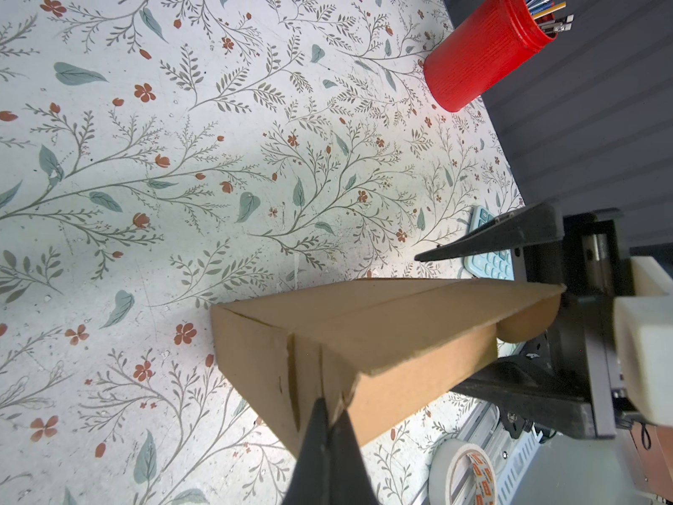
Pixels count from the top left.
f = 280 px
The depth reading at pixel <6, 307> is 7.0 inches.
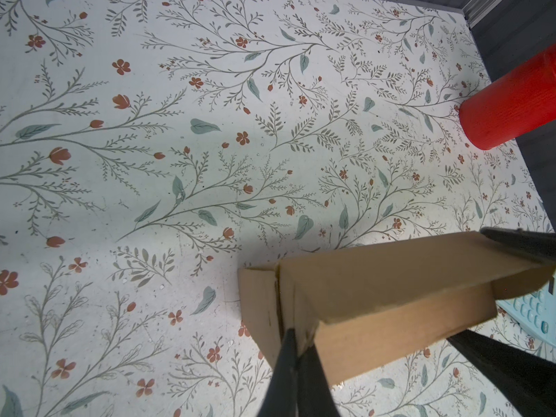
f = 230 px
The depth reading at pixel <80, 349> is 8.1 inches.
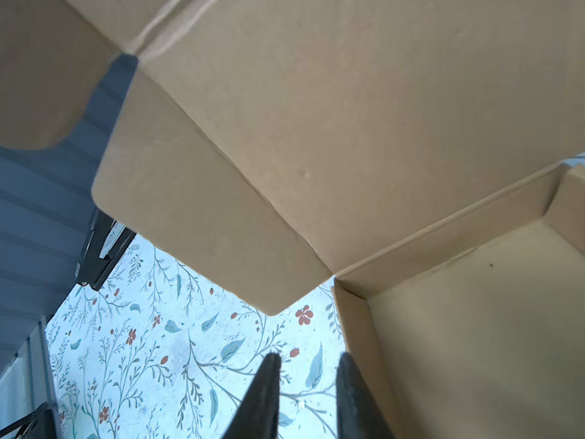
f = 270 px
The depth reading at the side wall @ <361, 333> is 7.0 inches.
